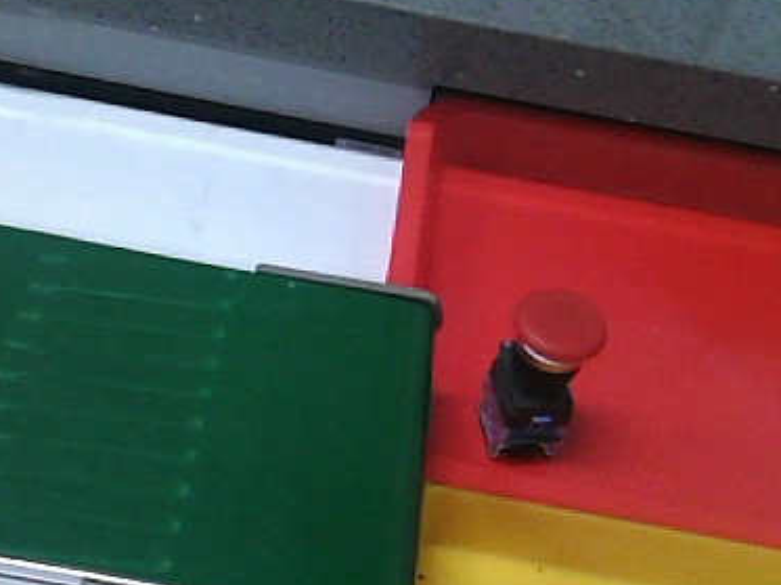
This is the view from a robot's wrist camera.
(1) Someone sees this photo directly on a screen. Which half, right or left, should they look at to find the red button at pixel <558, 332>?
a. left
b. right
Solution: b
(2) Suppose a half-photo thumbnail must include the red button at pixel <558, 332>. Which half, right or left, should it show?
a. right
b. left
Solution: a
